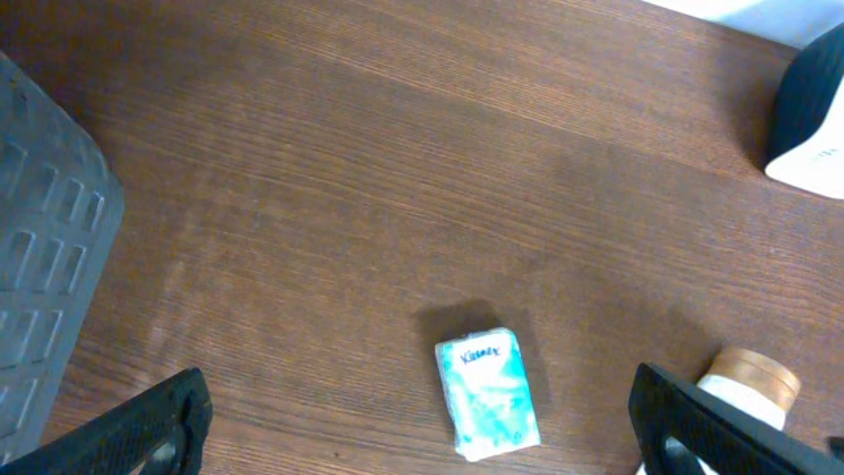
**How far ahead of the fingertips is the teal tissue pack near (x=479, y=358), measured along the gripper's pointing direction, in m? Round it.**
Approx. 0.15 metres.

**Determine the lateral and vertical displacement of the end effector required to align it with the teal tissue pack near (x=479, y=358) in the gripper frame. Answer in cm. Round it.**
It's 4 centimetres to the right and 12 centimetres down.

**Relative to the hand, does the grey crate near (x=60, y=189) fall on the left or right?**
My answer: left.

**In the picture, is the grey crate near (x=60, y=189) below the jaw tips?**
No.

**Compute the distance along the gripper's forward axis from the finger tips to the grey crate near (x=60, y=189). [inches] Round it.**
5 inches in the pointing direction.

